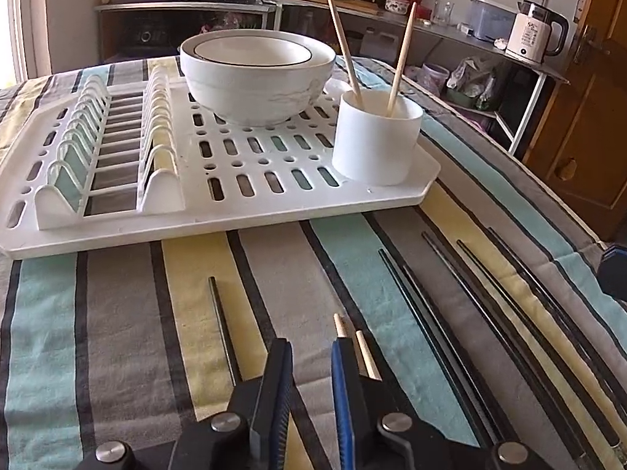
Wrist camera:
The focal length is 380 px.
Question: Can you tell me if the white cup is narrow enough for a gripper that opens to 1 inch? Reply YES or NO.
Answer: NO

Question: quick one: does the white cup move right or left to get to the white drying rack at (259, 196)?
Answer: Left

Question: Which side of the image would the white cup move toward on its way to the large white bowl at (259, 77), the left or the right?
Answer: Left

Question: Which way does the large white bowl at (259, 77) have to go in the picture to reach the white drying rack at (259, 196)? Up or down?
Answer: Down

